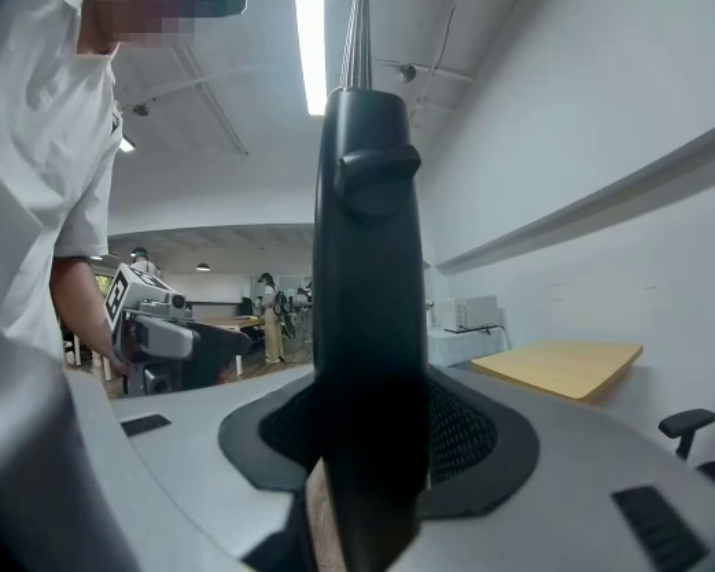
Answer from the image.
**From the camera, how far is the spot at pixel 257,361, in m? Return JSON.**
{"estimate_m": 3.593}

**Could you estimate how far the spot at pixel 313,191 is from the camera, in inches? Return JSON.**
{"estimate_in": 118.3}

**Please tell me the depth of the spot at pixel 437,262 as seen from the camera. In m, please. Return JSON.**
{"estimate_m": 2.819}

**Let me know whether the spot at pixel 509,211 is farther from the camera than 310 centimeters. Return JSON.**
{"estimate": false}

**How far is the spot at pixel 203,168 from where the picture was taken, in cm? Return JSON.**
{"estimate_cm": 285.8}

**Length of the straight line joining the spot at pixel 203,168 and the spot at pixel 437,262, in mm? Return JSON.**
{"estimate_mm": 4181}

